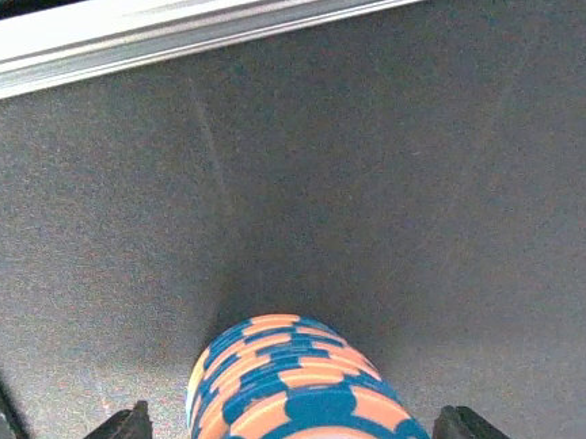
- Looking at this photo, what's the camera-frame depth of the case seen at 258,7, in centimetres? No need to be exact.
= 8
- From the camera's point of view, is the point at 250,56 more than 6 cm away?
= yes
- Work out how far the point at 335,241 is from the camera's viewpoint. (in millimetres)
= 111
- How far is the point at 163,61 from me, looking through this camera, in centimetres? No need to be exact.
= 10
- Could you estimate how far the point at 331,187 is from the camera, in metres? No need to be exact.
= 0.11
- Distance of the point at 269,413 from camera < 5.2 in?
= yes
